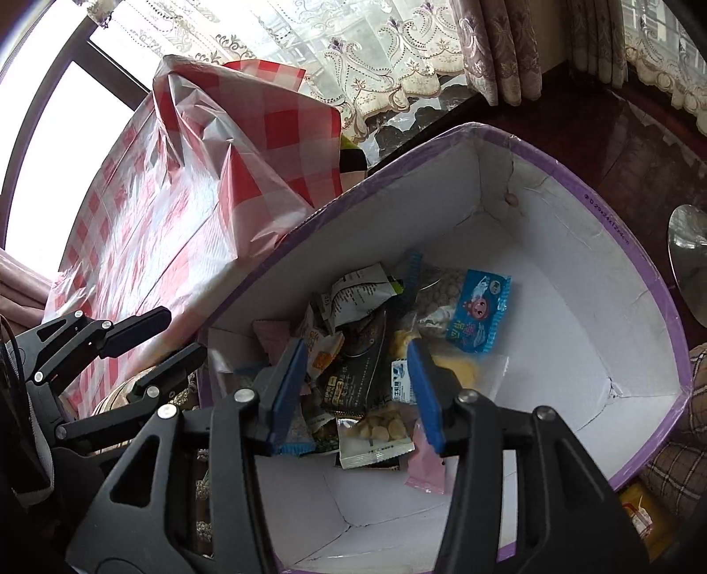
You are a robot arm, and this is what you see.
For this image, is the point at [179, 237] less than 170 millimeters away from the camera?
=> No
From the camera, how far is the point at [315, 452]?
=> About 225 millimeters from the camera.
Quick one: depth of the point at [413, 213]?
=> About 231 millimeters from the camera.
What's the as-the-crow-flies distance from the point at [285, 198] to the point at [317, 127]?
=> Straight line: 219 millimeters.
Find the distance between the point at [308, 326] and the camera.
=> Depth: 238 millimeters.
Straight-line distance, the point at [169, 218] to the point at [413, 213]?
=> roughly 308 millimeters
